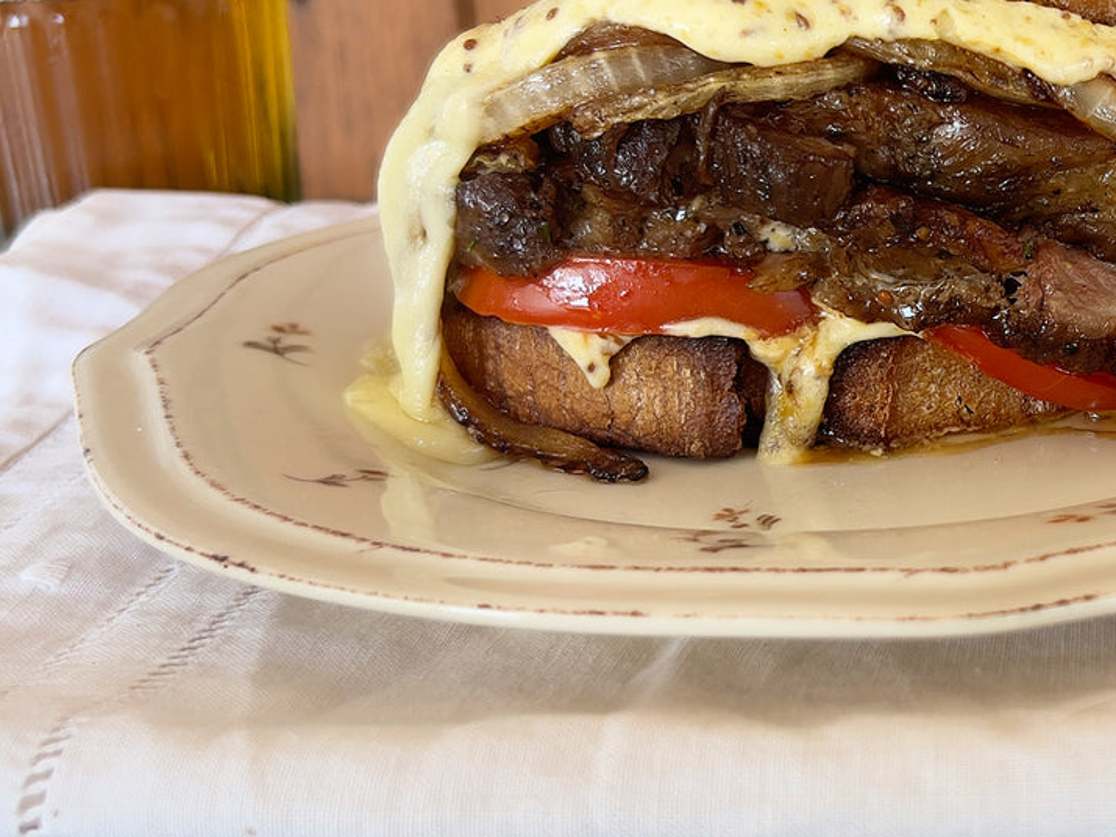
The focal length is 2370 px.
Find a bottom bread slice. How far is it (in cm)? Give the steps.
Pixel: (731, 389)
Opposite edges: (462, 373), (1065, 409)
Apparent size = √((1065 - 462)² + (409 - 373)²) = 604 px
Real size ≈ 9.9 cm
Depth = focal length · real size / apparent size = 2370 · 9.9 / 604 = 38.8 cm
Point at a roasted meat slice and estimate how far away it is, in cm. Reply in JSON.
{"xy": [1030, 169], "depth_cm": 37.7}
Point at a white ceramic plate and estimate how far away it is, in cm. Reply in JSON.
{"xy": [871, 541], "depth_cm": 33.2}
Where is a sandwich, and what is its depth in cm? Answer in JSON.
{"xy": [834, 141], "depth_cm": 37.4}
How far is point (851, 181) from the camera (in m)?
0.372
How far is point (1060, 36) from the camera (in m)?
0.373
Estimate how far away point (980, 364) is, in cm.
38.7
